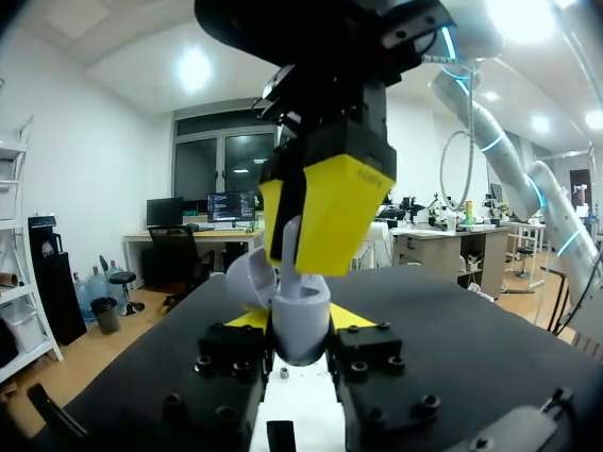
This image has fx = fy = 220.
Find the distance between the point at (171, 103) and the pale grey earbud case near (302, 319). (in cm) From the point at (171, 103) to the pale grey earbud case near (302, 319) it is 335 cm.
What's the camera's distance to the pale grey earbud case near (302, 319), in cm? The camera sees the pale grey earbud case near (302, 319) at a depth of 8 cm.
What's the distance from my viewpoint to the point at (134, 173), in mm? The point at (134, 173) lies at roughly 2226 mm from the camera.
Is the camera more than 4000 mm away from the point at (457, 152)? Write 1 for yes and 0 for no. 0
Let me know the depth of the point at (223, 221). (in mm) From the lens, the point at (223, 221) is about 2474 mm away.
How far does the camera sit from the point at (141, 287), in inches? Seen from the camera, the point at (141, 287) lies at a depth of 90 in.
